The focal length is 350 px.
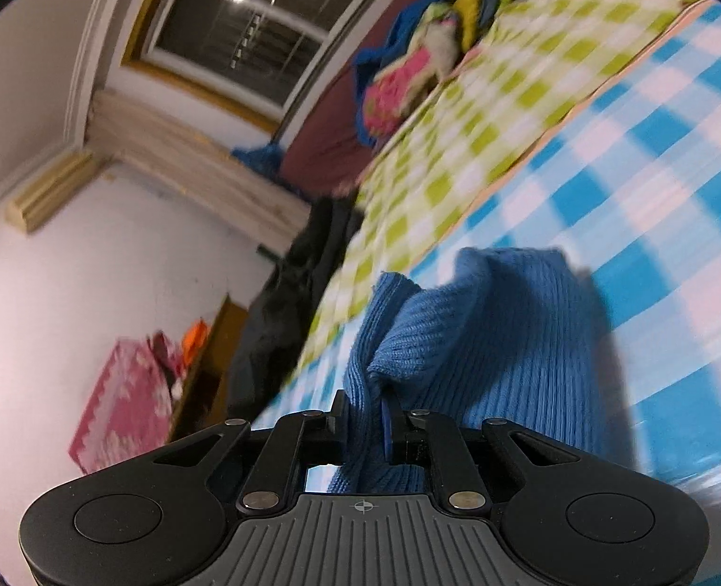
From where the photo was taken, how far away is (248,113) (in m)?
2.083

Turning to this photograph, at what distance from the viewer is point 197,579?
0.034 metres

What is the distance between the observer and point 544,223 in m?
0.293

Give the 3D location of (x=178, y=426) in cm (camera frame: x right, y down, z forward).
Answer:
(-68.5, 48.7, 111.9)

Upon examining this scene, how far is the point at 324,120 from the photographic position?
1.855 metres

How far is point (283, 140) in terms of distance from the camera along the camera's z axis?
2.148m

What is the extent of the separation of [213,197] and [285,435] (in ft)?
7.888

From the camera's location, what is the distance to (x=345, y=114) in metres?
1.779

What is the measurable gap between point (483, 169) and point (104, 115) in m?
2.775

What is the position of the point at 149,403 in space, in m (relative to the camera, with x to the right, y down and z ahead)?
(-0.975, 0.496, 1.351)

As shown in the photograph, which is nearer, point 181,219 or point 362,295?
point 362,295

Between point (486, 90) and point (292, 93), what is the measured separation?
5.920 ft

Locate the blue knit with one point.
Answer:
(482, 345)

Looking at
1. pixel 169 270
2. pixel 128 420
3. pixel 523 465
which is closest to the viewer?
pixel 523 465

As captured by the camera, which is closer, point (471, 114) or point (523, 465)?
point (523, 465)

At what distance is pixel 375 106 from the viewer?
5.023 ft

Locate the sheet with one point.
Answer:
(670, 213)

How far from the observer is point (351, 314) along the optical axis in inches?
24.22

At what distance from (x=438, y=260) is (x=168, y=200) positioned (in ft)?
7.925
